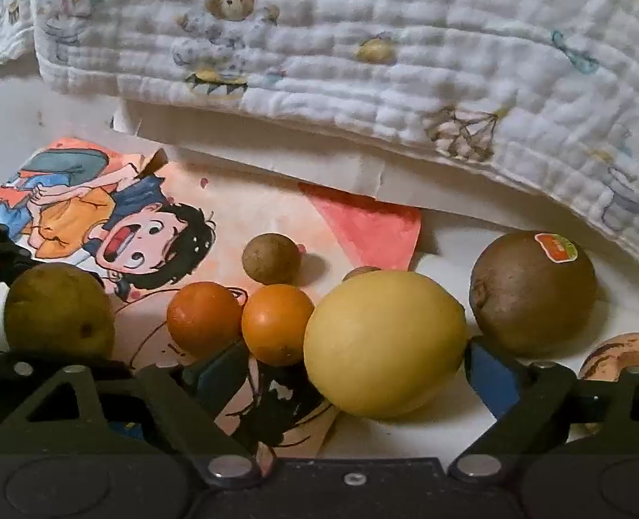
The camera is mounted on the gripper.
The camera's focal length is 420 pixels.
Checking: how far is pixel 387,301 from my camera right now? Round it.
13 cm.
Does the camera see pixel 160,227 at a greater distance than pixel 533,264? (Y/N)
Y.
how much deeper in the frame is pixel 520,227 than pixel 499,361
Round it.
9 cm.
